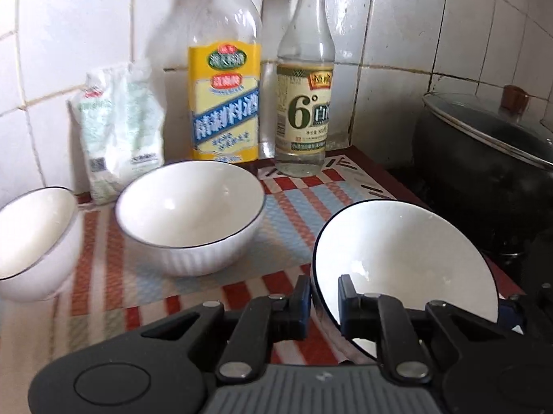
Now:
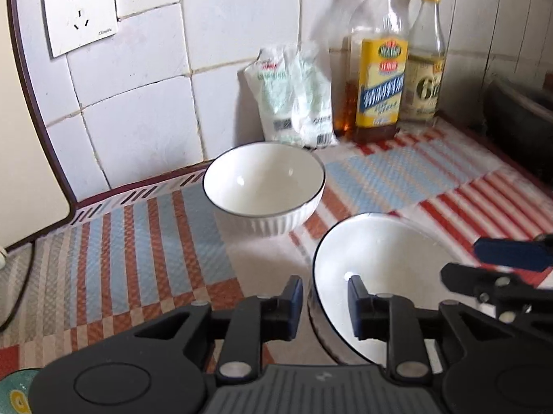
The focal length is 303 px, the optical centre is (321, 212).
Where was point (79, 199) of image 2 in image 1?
out of view
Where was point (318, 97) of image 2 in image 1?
[143, 129]
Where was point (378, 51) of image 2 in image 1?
[206, 60]
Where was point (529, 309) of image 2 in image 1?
on the gripper
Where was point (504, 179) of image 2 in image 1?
hidden
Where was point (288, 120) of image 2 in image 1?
[102, 159]
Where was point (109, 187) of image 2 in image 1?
out of view
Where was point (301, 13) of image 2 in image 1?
[132, 25]
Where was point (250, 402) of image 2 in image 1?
on the gripper
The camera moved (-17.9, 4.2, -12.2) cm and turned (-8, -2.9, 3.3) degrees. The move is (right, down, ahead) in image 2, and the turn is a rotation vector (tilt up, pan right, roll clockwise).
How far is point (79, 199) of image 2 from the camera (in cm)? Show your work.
In image 1: out of view, so can't triangulate
Estimated depth: about 33.4 cm
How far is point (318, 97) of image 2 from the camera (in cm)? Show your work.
In image 1: (143, 129)
Lens distortion: too large to triangulate
Estimated depth: about 39.3 cm
